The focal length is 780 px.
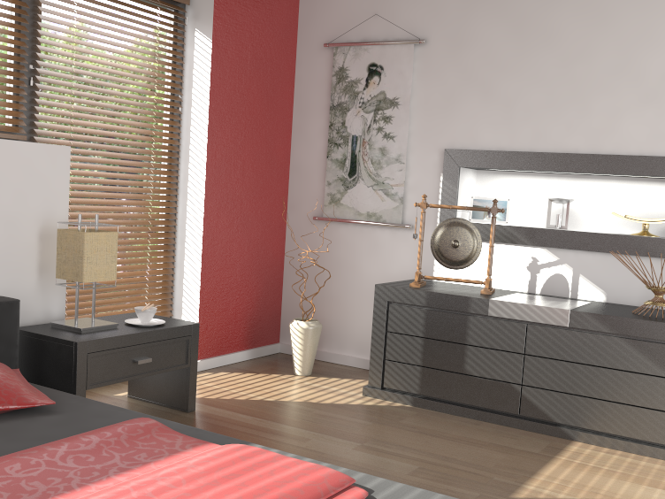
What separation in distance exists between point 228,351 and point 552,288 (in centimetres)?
195

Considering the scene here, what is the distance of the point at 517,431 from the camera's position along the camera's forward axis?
3.70m

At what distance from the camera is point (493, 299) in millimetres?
3813

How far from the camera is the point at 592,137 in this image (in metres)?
4.08

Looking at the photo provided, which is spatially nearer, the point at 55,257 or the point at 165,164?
the point at 55,257

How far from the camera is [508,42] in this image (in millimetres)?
4317

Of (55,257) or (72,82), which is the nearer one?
(55,257)

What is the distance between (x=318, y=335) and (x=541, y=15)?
7.11ft

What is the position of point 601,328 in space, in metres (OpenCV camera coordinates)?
(1.23, 0.36, 3.53)

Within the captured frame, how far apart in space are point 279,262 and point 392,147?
1079mm

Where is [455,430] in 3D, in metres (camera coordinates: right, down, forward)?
(0.58, 0.85, 3.66)

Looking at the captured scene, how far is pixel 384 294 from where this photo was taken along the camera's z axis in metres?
4.14

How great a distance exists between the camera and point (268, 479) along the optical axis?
1935mm

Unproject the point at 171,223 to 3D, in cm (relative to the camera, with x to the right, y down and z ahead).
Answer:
(-92, -15, 452)

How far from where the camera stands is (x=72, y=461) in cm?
205

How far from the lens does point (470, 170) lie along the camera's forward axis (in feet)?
15.2

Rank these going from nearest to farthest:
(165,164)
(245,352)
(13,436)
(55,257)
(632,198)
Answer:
(13,436) < (55,257) < (632,198) < (165,164) < (245,352)

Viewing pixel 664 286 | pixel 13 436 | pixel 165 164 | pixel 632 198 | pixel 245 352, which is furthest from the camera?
pixel 245 352

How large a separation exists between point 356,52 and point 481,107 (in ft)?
2.94

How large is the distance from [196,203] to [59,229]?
1.20m

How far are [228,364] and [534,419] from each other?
1903 mm

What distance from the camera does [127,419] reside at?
2535mm

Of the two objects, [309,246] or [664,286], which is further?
[309,246]
